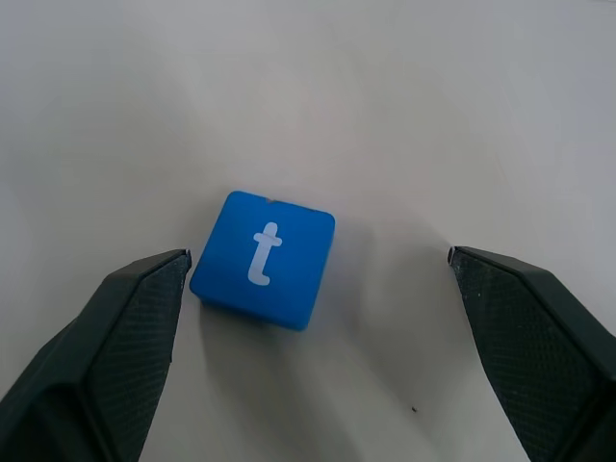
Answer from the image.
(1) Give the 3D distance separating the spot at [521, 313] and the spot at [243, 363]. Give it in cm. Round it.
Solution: 7cm
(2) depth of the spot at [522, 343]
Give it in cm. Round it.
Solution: 7cm
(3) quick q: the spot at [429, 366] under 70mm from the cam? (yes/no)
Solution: no
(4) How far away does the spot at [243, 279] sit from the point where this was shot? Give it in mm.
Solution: 100mm
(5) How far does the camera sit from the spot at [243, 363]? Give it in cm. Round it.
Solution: 10cm
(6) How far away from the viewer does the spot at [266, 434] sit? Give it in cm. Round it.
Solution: 9cm
